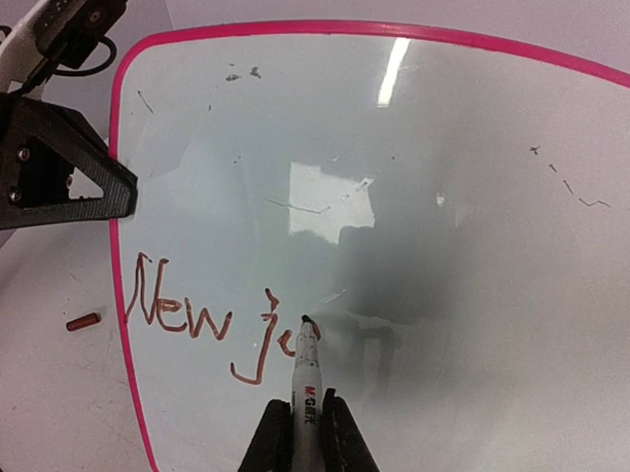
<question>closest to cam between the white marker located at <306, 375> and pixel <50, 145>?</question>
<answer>It looks like the white marker located at <306, 375> is nearer.</answer>
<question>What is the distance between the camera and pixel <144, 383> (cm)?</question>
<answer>About 18.1 cm from the camera.</answer>
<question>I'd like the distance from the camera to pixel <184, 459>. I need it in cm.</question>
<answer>Depth: 19.1 cm.</answer>
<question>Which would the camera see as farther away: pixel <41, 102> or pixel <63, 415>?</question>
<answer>It's pixel <63, 415>.</answer>
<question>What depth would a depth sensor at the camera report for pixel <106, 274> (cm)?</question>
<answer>Maybe 38.0 cm.</answer>
